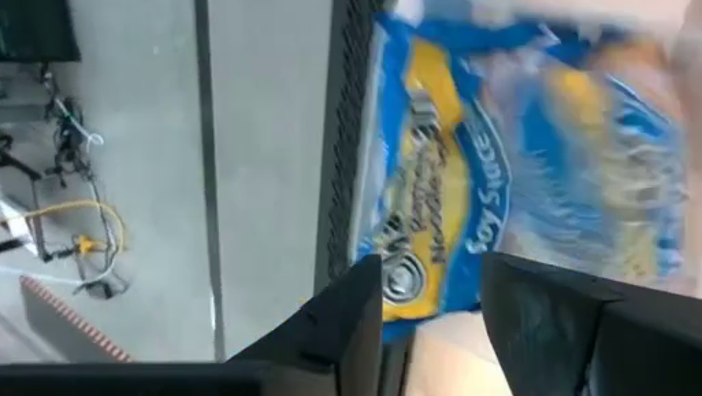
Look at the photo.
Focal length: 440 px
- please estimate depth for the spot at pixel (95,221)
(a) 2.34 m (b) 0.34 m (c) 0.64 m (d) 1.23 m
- a
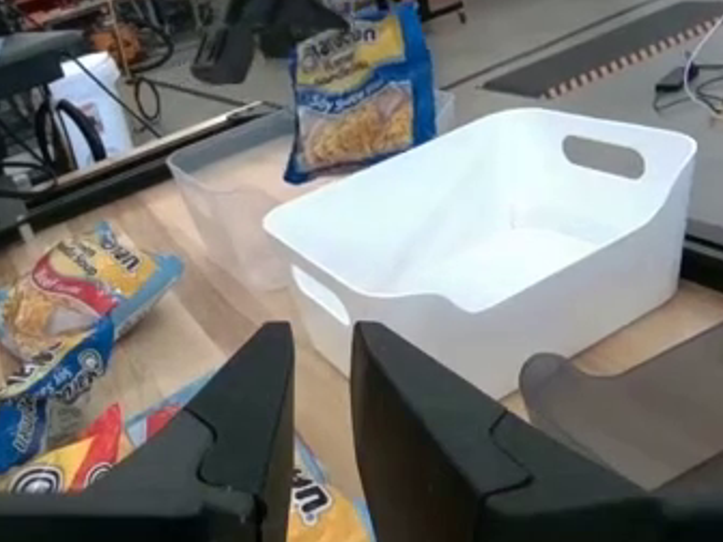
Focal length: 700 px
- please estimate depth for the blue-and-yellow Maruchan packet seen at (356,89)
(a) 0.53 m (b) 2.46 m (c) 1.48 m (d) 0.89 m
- a
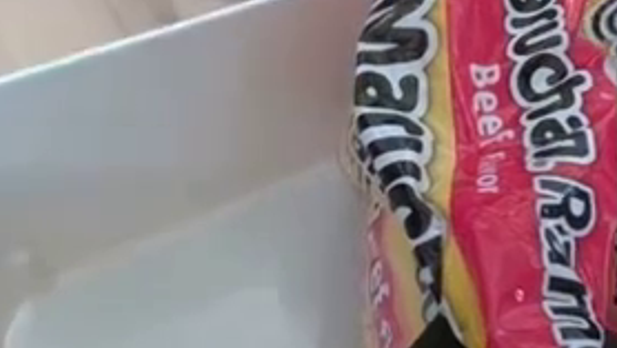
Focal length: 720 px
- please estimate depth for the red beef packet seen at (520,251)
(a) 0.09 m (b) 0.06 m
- a
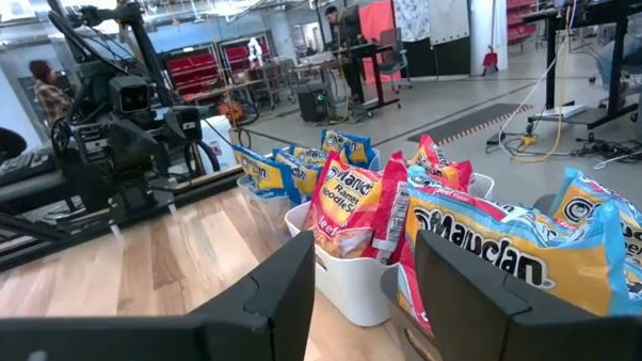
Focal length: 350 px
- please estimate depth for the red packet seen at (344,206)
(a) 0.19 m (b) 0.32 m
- b
